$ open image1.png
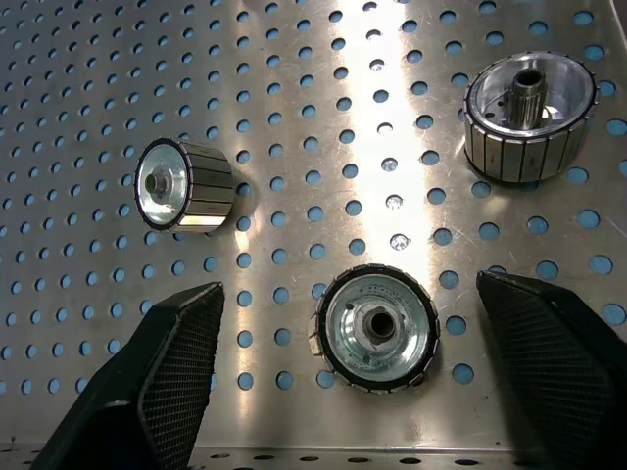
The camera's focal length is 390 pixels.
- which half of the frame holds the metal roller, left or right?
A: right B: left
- B: left
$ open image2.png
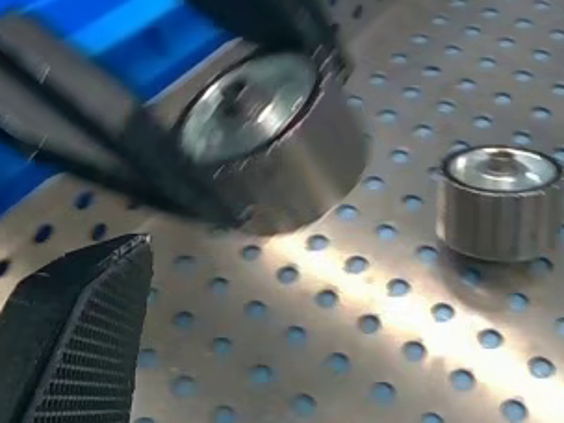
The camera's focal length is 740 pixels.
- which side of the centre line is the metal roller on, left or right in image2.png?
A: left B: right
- B: right
